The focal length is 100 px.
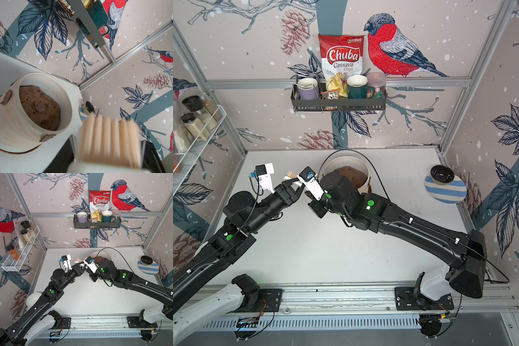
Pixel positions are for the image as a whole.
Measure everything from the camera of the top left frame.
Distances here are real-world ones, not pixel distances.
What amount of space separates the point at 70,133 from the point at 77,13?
545 millimetres

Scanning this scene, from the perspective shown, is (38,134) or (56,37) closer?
(38,134)

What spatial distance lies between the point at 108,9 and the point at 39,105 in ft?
1.861

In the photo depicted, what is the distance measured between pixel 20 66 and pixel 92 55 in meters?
0.471

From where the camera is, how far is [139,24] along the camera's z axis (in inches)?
25.19

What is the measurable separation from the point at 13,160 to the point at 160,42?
1.055 metres

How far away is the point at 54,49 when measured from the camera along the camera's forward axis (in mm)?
646

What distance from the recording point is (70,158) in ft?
0.253

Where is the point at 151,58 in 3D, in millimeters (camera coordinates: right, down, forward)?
(529, -209, 718)

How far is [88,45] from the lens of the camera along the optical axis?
68.9 cm

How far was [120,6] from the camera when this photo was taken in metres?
0.522

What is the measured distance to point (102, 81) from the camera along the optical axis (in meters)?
0.926

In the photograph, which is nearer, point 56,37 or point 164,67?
point 56,37

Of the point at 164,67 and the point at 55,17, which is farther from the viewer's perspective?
the point at 164,67

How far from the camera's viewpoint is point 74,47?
2.223 feet

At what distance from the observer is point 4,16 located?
0.444 metres

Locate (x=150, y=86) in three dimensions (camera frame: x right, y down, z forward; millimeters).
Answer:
(488, 0, 681)
